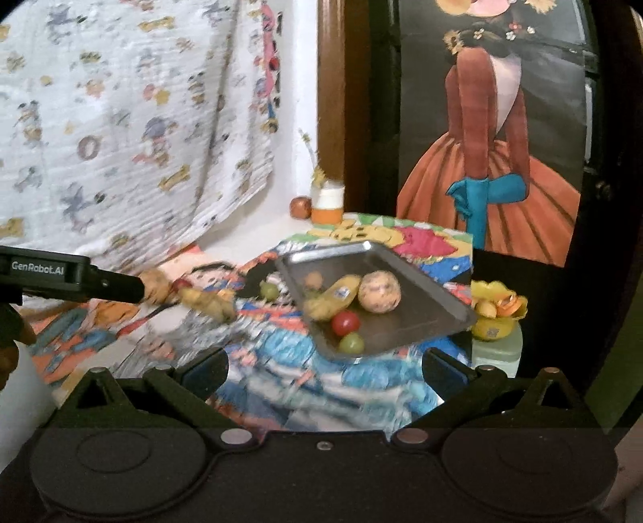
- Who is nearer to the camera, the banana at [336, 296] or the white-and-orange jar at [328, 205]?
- The banana is nearer.
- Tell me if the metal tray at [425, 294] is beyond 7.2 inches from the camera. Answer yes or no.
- Yes.
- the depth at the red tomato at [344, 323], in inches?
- About 12.8 inches from the camera.
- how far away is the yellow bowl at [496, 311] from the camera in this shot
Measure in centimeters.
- Close to 69.1 centimeters.
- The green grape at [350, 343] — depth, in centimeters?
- About 29.3 centimeters from the camera.
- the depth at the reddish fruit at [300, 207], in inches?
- I'd estimate 30.3 inches.
